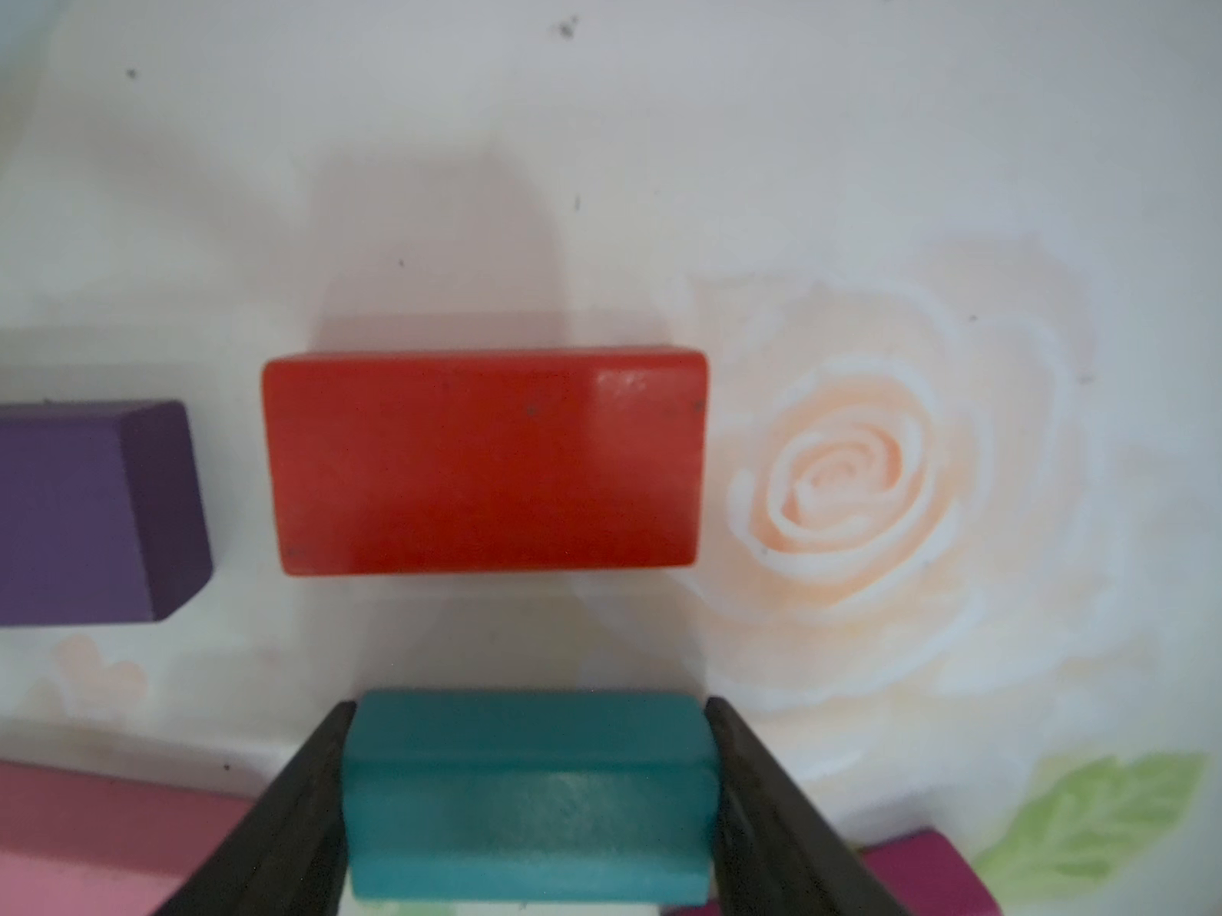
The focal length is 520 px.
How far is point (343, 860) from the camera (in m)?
0.084
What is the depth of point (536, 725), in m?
0.086
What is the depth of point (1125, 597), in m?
0.096
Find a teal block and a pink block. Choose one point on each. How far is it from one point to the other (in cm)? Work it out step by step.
Teal block: pixel (508, 795), depth ≈ 8.0 cm
Pink block: pixel (31, 841), depth ≈ 8.7 cm
Offset in the image plane ≈ 8.2 cm
Depth offset = 8.7 − 8.0 = 0.7 cm
Distance = √(offset in the image plane² + depth offset²) = √(8.2² + 0.7²) = 8.2 cm
